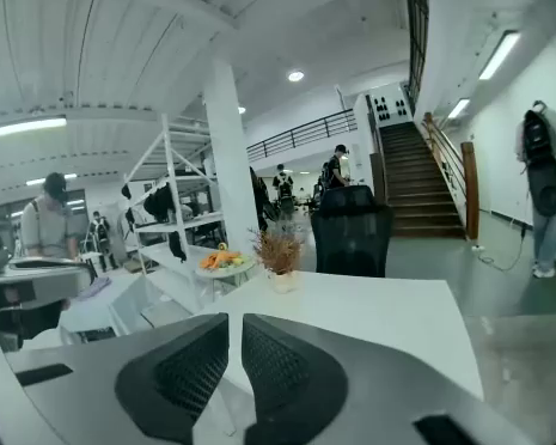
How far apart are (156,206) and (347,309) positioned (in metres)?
1.564

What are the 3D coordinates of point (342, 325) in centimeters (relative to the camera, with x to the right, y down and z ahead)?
(19.1, 28.7, 47.1)

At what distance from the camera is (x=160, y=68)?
1.354 metres

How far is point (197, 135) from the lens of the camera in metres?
1.455

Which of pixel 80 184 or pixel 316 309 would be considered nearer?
pixel 316 309

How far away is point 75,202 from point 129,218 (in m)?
2.902

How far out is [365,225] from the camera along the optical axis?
3.421 feet

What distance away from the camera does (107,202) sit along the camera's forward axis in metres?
3.471

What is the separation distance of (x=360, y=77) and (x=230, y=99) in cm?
631.3

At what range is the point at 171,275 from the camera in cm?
246.5

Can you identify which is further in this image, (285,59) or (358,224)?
(285,59)

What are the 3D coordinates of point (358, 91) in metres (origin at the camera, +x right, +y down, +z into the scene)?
(3.081, -4.666, 5.679)

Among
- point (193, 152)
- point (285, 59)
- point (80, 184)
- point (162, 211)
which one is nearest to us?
point (162, 211)

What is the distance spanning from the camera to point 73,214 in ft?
9.083

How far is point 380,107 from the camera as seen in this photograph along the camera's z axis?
5.985 m

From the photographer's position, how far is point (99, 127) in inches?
69.93

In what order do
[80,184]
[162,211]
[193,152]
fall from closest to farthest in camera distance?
[162,211] < [193,152] < [80,184]

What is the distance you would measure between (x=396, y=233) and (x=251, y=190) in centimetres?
230.9

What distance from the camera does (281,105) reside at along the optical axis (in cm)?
639.8

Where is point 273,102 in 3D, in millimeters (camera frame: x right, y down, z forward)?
(-30, -4611, 6255)

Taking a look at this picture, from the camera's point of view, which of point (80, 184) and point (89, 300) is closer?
point (89, 300)

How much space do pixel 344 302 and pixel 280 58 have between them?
19.818 ft

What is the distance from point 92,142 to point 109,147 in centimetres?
40.6
